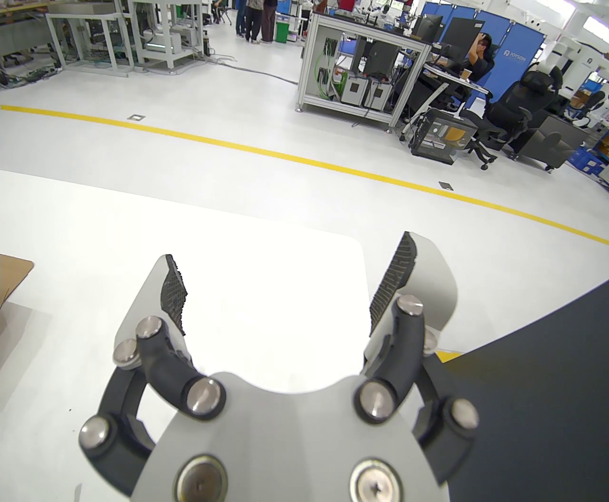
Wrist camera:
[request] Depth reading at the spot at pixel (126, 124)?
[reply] About 1.89 meters from the camera.
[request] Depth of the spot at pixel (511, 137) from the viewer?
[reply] I'd say 2.41 meters.
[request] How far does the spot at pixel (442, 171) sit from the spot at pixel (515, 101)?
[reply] 1.30 meters or so.
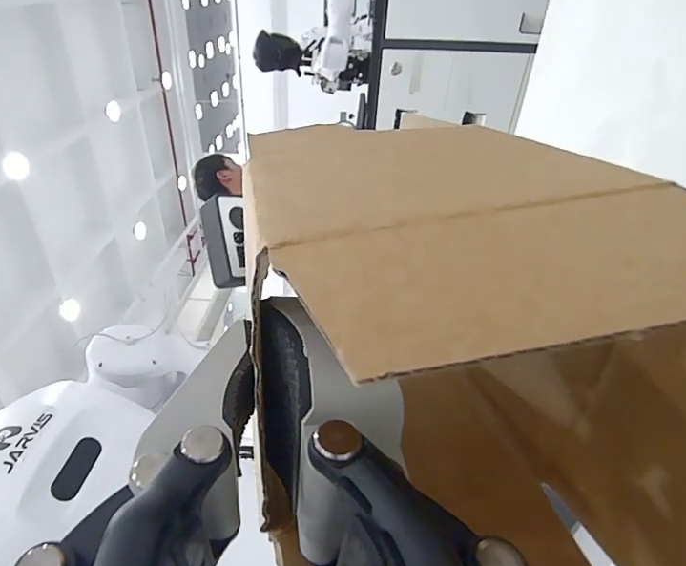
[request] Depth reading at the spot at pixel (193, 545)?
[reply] About 0.07 meters from the camera.
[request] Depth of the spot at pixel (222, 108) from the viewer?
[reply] I'd say 6.80 meters.
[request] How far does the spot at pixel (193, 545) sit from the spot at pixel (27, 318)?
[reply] 4.93 meters or so.
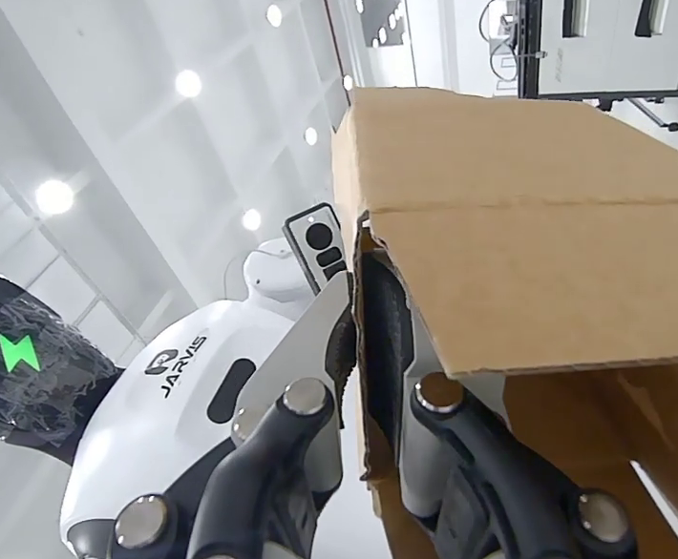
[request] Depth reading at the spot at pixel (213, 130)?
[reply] About 4.81 meters from the camera.
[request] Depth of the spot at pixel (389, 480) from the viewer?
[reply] I'd say 0.11 meters.
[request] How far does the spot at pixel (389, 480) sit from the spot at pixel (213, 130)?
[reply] 5.11 meters or so.
